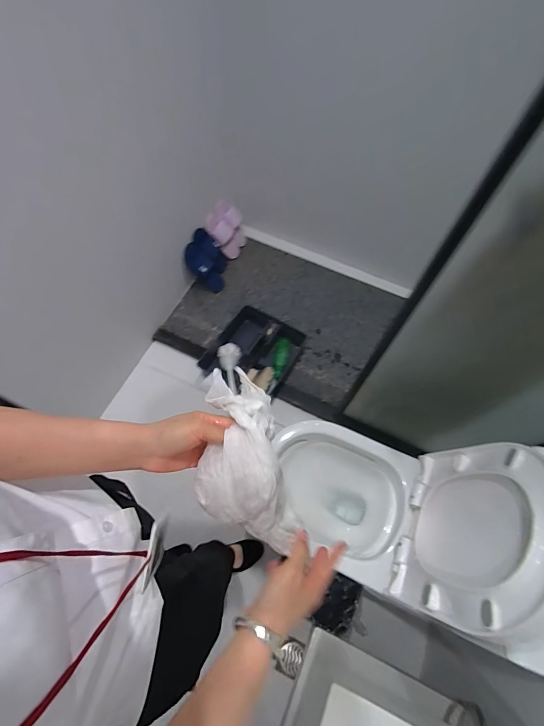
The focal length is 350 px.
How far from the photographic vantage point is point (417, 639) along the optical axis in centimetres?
104.4

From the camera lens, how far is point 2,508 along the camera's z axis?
0.771 ft

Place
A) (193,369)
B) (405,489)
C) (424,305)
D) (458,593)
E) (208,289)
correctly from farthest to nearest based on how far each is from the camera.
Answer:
(208,289) > (193,369) > (405,489) > (424,305) > (458,593)

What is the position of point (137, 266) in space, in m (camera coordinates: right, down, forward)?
(-0.425, -0.305, 1.088)

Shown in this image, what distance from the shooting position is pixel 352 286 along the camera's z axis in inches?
66.87

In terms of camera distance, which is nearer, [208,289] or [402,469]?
[402,469]

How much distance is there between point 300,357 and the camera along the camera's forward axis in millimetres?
1514

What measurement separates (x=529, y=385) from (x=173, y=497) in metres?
1.172

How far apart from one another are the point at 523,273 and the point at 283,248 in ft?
4.350

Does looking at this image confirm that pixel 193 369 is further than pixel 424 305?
Yes

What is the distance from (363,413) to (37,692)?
1.182 m

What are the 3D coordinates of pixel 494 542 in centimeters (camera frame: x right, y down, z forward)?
(42.2, 34.0, 65.5)

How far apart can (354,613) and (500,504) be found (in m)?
0.522

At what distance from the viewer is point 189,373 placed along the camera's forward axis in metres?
1.507

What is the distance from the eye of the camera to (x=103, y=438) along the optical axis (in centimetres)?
38.8

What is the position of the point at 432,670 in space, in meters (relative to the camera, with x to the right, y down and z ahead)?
(0.458, 0.876, 0.983)

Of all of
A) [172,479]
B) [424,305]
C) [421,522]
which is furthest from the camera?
[172,479]

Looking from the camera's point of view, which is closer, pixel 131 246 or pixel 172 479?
pixel 131 246

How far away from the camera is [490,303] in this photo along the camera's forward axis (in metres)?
0.680

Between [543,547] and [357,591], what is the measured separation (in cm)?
57.7

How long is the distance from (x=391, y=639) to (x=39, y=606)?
47.60 inches

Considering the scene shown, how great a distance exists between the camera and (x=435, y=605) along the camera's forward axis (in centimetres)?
67.1

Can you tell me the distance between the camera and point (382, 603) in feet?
3.768
